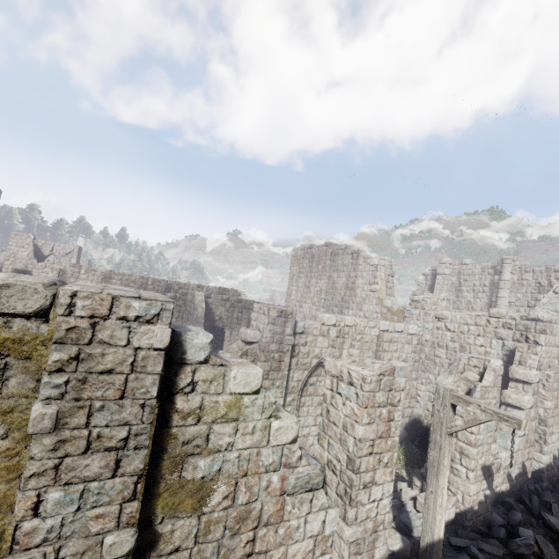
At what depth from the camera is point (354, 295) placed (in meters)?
21.0

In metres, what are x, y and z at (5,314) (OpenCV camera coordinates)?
(-3.24, 0.43, 3.34)

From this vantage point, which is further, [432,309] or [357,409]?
[432,309]

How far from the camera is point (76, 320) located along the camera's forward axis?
341 cm

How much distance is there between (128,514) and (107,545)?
349mm

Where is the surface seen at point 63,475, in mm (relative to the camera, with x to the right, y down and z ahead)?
(-2573, 2351, 3363)

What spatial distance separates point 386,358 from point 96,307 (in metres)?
13.4

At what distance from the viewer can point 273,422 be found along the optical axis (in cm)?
515

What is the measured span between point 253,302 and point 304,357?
1483 centimetres

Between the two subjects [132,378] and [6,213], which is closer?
[132,378]

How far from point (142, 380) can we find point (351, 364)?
458cm

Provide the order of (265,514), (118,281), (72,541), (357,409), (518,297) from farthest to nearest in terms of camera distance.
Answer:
(118,281) > (518,297) > (357,409) > (265,514) > (72,541)

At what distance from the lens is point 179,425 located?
4.33 metres

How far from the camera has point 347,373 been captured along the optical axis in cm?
639

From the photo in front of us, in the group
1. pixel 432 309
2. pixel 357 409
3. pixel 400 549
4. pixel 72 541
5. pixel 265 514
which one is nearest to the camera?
pixel 72 541

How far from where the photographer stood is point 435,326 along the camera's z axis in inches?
603

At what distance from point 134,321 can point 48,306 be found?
101 cm

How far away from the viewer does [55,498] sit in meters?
3.33

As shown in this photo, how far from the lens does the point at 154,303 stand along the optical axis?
12.6ft

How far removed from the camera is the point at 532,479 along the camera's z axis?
10.6 meters

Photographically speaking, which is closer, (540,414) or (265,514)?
(265,514)

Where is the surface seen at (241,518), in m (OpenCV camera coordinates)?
(-0.65, 4.13, 4.86)

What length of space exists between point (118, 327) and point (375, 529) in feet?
22.2
